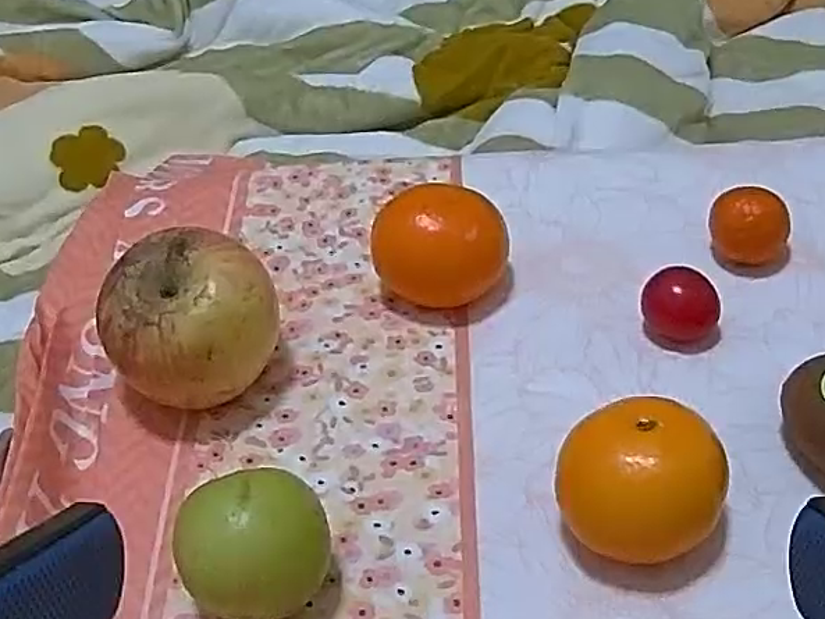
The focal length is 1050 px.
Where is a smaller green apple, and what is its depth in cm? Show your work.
Position in the image: (251, 545)
Edge pixels: (176, 570), (330, 532)
Size in pixels = sqrt((330 - 176)^2 + (570 - 532)^2) = 159 px
Real size ≈ 5.2 cm
Distance = focal length * real size / size in pixels = 1050 * 5.2 / 159 = 34.3 cm
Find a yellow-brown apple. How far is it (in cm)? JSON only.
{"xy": [185, 317], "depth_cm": 37.8}
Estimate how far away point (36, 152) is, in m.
0.849
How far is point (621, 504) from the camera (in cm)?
32.6
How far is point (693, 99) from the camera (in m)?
0.891
